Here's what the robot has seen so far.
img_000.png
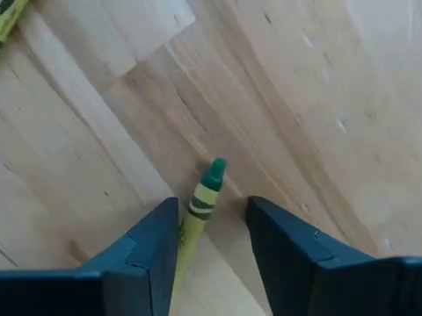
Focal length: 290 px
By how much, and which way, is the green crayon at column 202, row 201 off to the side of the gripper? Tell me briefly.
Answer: Around 4 mm to the left.
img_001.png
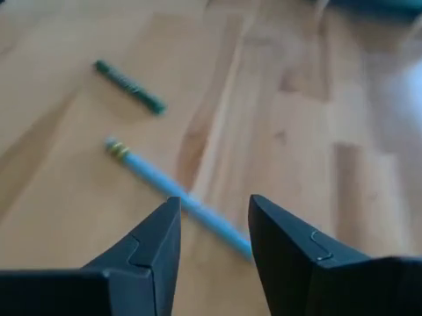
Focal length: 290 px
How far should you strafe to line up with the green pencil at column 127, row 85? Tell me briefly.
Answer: Approximately 54 mm to the left.
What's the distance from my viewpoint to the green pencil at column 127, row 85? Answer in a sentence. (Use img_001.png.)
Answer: I'd estimate 219 mm.
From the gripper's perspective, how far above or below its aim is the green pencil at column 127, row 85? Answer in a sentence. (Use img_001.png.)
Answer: It's 32 mm up.
